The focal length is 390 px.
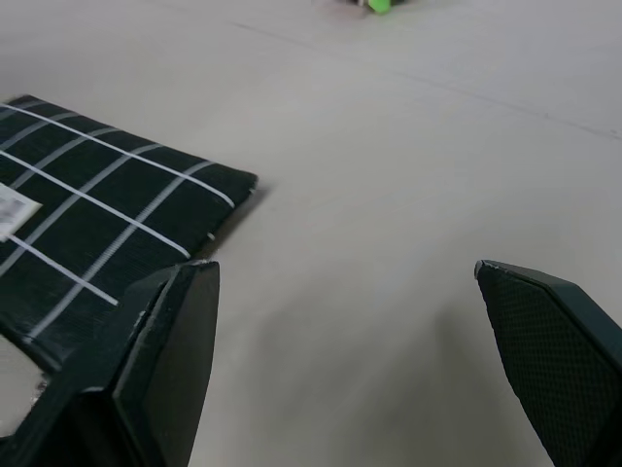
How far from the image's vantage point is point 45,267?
17.5cm

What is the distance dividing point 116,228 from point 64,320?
0.05 m

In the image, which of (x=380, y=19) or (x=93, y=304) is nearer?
(x=93, y=304)

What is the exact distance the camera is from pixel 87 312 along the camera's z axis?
0.16 metres

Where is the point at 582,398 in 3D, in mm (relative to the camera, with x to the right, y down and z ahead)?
(46, 27, 63)

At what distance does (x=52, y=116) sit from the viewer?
25.5 centimetres

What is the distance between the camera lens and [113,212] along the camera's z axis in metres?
0.19

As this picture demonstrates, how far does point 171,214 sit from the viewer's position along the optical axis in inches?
7.42

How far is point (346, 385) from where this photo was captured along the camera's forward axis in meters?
0.13

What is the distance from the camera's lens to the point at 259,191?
0.21 m

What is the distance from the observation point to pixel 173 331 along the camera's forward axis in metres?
0.06

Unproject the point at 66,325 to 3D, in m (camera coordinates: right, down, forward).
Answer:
(-0.099, 0.038, 0.157)

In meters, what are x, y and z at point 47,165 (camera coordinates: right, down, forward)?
(-0.150, -0.039, 0.219)

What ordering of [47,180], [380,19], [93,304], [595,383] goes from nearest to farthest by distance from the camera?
[595,383] → [93,304] → [47,180] → [380,19]

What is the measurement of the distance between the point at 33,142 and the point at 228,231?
0.14m

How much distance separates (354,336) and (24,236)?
0.545 feet

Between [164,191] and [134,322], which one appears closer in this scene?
[134,322]

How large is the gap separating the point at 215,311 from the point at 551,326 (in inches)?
2.82

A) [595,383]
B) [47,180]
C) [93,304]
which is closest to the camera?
[595,383]

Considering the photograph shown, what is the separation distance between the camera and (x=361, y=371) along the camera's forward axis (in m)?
0.13

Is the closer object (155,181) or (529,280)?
(529,280)

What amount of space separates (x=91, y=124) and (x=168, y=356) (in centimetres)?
24.4

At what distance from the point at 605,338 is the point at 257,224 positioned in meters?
0.16
